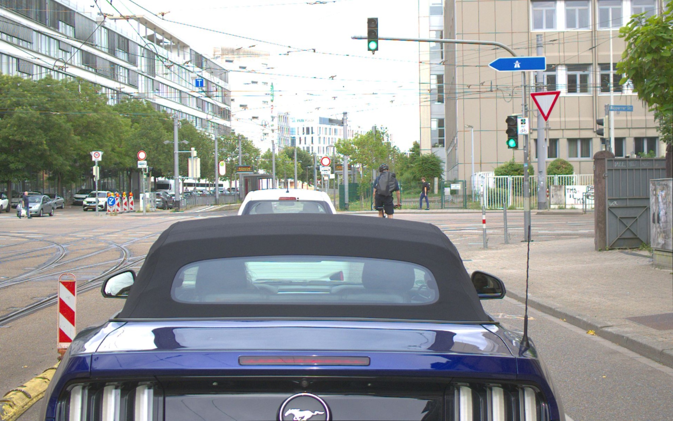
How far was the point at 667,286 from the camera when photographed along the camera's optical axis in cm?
1635

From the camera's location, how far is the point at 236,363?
12.2ft

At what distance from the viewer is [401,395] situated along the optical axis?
11.8 ft

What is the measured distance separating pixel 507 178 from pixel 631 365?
64426 millimetres

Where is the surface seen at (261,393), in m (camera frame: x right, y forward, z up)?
(-0.22, 3.66, -0.57)

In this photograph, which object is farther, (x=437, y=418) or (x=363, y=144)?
(x=363, y=144)

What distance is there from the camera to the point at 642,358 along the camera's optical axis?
435 inches

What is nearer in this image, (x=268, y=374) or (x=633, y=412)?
(x=268, y=374)

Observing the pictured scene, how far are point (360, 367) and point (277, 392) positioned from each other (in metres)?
0.31

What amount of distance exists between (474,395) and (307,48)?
29.6m

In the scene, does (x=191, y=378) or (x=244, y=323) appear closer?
(x=191, y=378)

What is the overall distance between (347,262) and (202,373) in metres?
1.10

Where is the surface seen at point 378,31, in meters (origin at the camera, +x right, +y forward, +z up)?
(1.07, 29.38, 4.26)

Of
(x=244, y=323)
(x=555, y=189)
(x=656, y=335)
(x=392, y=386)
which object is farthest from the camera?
(x=555, y=189)

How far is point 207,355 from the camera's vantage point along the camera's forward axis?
382 cm

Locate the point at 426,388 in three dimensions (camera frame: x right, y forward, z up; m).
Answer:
(0.27, 3.60, -0.54)

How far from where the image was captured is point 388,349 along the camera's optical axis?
3.94 metres

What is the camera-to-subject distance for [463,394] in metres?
3.64

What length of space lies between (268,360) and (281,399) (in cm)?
17

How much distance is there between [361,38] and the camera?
97.3 ft

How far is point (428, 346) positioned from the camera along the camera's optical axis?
4.05 metres

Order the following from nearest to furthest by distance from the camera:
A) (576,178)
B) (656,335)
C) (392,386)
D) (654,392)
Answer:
1. (392,386)
2. (654,392)
3. (656,335)
4. (576,178)

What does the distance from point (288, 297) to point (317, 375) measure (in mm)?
2916
